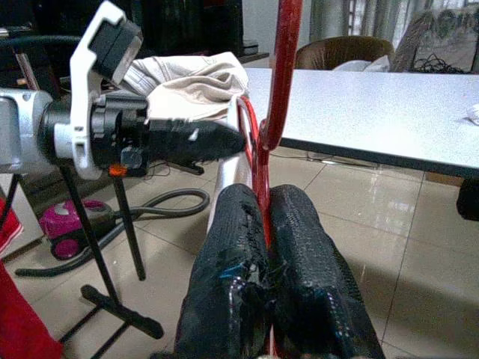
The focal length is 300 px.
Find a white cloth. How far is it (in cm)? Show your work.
Position in the image: (191, 87)
Opposite edges: (133, 91), (247, 84)
Apparent size = sqrt((247 - 133)^2 + (91 - 84)^2) = 114 px
Physical size: about 29.7 cm
Distance from the camera = focal length * physical size / apparent size = 300 * 29.7 / 114 = 78.2 cm
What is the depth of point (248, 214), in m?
0.071
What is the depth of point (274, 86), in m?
0.072
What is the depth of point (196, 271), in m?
0.064
